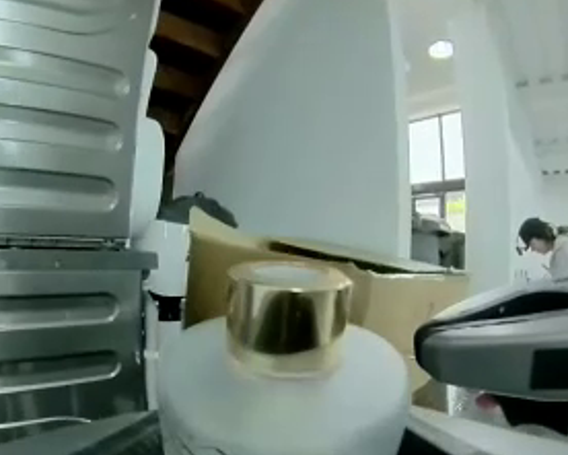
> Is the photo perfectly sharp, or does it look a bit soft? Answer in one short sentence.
The photo looks a bit soft, without much fine detail.
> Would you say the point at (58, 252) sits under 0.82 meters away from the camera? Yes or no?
Yes
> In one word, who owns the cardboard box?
Unknown
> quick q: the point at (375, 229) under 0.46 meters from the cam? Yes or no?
No
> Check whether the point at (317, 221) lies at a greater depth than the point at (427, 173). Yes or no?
No
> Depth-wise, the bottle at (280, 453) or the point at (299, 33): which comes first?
bottle at (280, 453)
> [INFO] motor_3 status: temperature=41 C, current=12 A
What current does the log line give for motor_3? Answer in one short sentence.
The log line gives a current of 12 A.
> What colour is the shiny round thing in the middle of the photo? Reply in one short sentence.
It is gold.
